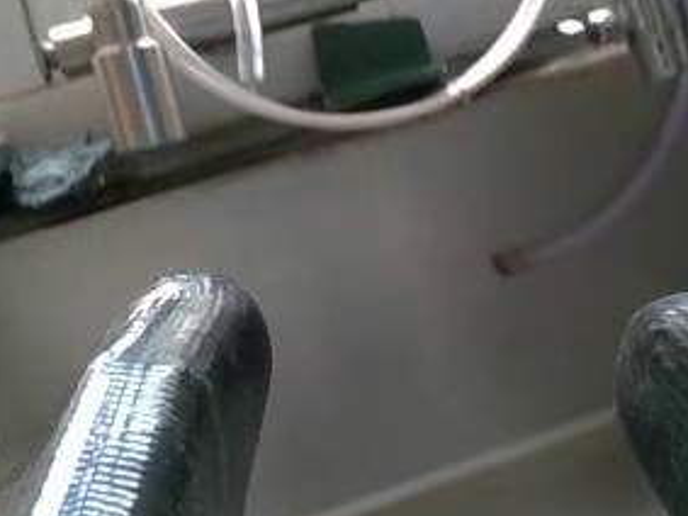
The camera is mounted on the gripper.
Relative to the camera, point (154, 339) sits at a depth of 7.9 centimetres.
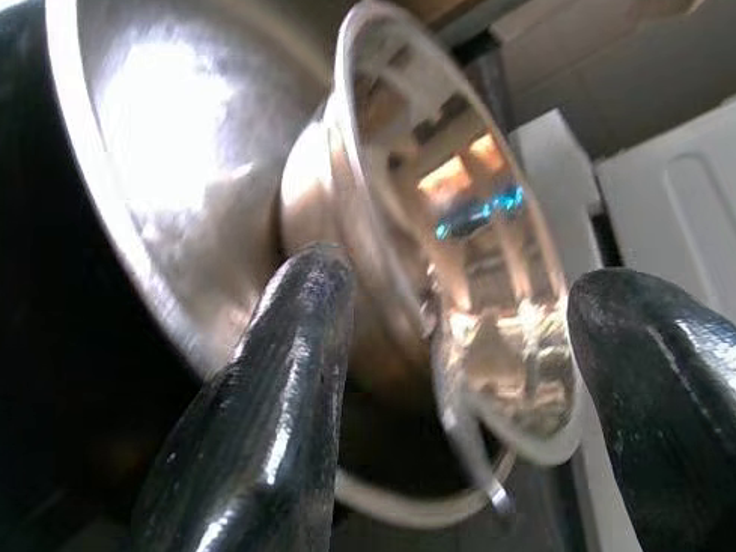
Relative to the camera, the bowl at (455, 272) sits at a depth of 23.0 centimetres.
